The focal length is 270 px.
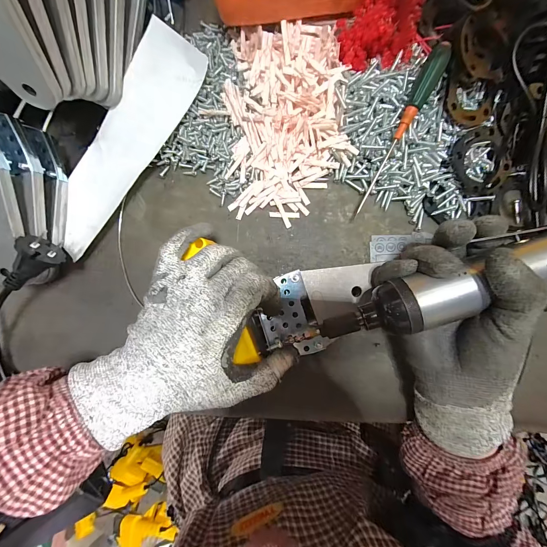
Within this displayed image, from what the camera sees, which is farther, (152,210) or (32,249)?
(152,210)

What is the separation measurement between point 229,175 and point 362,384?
237mm

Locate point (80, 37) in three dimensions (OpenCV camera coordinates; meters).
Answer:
(-0.141, -0.172, 0.194)

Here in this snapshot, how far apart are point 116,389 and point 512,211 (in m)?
0.367

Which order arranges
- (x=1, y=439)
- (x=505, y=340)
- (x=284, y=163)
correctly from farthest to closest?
1. (x=284, y=163)
2. (x=505, y=340)
3. (x=1, y=439)

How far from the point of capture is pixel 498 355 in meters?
0.173

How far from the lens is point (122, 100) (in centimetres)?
25.0

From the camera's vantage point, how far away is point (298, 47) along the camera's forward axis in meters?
0.234

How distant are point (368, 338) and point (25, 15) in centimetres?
33.0

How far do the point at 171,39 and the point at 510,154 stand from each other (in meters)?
0.321

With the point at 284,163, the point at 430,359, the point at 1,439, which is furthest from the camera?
the point at 284,163

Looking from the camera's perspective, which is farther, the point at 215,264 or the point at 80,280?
the point at 80,280

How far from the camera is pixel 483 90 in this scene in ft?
0.779

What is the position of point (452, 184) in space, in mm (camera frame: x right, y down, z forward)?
(167, -83, 248)

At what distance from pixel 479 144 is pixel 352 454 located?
15.46 inches

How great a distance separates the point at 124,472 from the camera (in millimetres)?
925

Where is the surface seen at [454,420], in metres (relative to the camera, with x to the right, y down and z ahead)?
(0.138, 0.112, 0.203)

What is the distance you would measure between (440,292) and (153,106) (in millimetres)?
293

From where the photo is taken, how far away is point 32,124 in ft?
0.783

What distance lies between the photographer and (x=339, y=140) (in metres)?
0.248

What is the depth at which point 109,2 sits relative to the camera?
0.208 metres

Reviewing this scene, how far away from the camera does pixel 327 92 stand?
0.239 m
